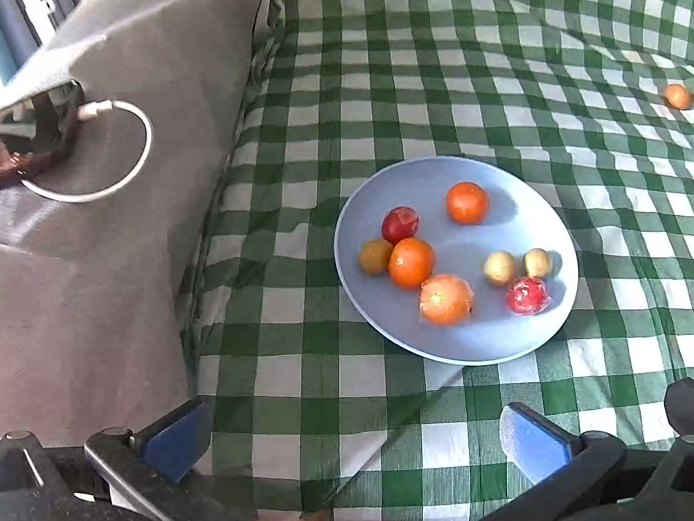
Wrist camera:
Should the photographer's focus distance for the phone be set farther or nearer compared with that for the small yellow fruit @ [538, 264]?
Nearer

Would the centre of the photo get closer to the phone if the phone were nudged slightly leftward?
No

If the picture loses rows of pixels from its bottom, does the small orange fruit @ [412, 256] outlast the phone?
No

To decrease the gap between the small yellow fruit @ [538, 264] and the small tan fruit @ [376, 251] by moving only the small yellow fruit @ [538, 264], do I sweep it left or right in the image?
Left

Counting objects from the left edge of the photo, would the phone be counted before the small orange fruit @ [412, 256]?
Yes

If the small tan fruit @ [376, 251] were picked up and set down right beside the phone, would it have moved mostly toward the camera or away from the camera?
Toward the camera

